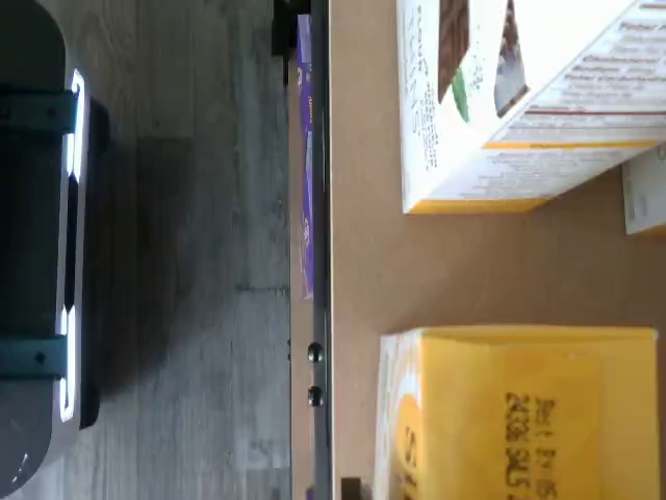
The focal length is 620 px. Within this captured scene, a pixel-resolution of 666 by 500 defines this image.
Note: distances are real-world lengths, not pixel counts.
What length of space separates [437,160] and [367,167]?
63 millimetres

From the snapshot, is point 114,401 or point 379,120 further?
point 114,401

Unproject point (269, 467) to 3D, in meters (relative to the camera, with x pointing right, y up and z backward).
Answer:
(-0.108, -0.304, -0.932)

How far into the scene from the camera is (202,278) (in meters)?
0.957

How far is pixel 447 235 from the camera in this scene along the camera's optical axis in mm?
254

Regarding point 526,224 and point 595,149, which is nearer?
point 595,149

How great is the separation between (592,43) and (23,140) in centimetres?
63.6

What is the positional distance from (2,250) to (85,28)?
51.9 cm

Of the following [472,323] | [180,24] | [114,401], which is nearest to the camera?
[472,323]

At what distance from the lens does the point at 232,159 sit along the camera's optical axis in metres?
0.985

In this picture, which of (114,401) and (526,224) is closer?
(526,224)

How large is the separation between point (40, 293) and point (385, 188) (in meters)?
0.480

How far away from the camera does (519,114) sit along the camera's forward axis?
13.9 centimetres

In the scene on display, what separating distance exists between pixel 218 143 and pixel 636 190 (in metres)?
0.812

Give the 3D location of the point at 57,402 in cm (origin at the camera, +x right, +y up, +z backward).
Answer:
(-27.6, -13.7, -61.4)

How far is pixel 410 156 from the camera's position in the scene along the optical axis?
237 mm

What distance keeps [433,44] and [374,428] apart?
5.56 inches

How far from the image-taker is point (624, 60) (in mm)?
112

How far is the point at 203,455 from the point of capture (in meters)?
0.925

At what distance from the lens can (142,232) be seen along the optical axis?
95.6 centimetres

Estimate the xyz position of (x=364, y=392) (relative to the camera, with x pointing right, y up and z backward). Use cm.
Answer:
(0.9, -5.1, -24.5)

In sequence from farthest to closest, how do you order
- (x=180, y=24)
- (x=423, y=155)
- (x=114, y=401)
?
(x=180, y=24), (x=114, y=401), (x=423, y=155)

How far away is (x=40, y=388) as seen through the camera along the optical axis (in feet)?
1.985
